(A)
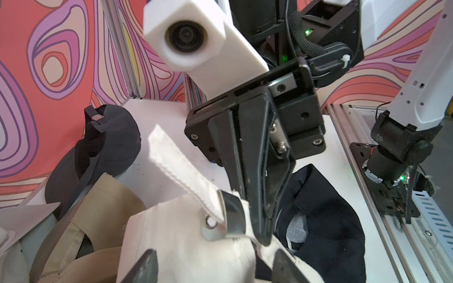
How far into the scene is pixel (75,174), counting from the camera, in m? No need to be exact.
about 0.42 meters

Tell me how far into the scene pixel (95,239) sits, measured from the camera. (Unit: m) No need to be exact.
about 0.30 meters

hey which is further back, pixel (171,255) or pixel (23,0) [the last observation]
pixel (23,0)

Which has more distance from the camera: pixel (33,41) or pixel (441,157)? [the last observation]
pixel (441,157)

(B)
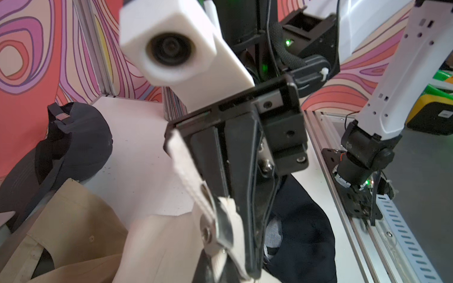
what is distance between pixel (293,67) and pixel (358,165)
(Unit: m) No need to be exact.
about 0.35 meters

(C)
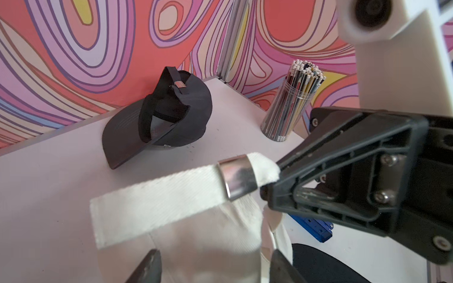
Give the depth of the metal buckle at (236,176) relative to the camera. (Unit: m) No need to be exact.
about 0.10 meters

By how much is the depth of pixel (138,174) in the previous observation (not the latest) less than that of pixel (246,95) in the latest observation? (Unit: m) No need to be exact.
0.35 meters

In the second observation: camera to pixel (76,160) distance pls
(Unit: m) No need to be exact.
about 0.33 meters

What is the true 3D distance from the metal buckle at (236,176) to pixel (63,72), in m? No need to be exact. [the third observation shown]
about 0.45 meters

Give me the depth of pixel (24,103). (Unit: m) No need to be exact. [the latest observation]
about 0.35 meters

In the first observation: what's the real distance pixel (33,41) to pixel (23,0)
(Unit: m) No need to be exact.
about 0.08 meters

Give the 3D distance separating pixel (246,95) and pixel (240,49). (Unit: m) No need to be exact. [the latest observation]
about 0.16 meters

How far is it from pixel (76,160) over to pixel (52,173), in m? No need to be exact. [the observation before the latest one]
about 0.04 meters

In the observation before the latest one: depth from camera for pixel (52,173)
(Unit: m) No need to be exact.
about 0.30 meters

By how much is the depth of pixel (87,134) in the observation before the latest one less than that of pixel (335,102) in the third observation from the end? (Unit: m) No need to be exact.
0.39 meters

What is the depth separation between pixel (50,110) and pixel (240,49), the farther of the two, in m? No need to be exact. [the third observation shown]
about 0.34 meters

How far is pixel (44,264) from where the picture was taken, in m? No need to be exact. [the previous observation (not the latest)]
about 0.26 meters

